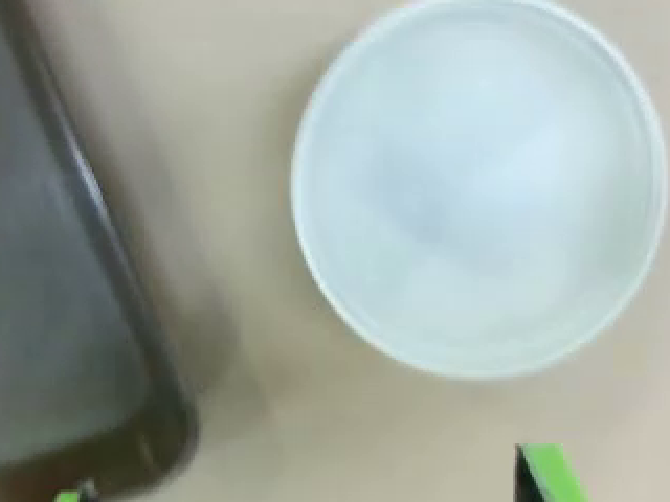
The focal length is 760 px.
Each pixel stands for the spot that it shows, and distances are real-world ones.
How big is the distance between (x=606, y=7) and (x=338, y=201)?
120 mm

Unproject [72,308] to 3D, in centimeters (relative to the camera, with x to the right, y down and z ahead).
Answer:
(-9.4, 2.2, 26.3)

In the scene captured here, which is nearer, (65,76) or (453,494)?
(65,76)

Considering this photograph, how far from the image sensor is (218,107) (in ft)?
0.836

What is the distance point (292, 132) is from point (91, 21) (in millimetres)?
81

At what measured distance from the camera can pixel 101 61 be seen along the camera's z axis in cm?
24.9

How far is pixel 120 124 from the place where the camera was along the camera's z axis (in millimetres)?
254

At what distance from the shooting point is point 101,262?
260 mm

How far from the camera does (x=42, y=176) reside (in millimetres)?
252

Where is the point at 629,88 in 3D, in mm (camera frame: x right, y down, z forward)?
(89, -47, 214)

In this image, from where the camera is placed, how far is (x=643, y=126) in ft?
0.713

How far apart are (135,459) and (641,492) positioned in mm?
206

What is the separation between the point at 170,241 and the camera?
0.865 feet

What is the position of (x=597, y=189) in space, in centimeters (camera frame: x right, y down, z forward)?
(9.6, -2.1, 26.6)

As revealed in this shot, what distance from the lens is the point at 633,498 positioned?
0.295m

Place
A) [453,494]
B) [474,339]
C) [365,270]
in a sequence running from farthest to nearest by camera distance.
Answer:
[453,494]
[365,270]
[474,339]

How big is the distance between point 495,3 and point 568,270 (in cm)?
10.1

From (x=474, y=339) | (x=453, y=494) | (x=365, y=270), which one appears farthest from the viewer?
(x=453, y=494)

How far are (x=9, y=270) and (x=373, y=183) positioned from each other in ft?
0.444

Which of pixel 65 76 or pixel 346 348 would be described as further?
pixel 346 348

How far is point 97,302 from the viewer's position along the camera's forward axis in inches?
10.36

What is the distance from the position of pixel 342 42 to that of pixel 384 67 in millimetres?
17

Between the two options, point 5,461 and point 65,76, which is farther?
point 5,461
